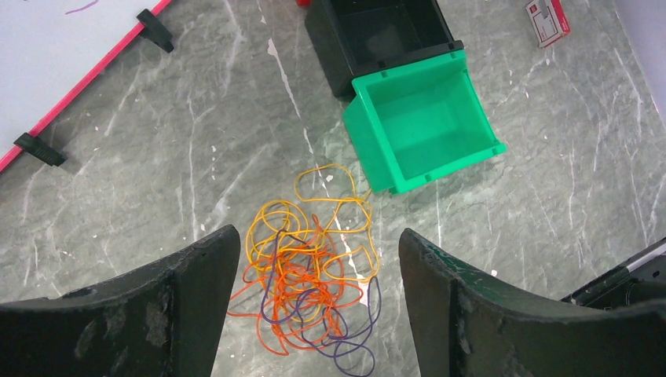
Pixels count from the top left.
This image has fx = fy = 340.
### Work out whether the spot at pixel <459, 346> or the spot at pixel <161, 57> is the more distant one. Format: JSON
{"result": "spot at pixel <161, 57>"}

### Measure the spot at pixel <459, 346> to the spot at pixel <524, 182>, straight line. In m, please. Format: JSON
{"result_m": 0.453}

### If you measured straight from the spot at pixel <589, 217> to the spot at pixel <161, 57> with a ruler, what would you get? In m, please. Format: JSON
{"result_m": 0.597}

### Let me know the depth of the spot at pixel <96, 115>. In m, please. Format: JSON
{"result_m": 0.330}

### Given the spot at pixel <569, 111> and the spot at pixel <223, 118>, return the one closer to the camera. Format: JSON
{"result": "spot at pixel <223, 118>"}

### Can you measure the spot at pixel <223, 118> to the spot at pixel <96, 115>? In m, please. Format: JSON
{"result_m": 0.120}

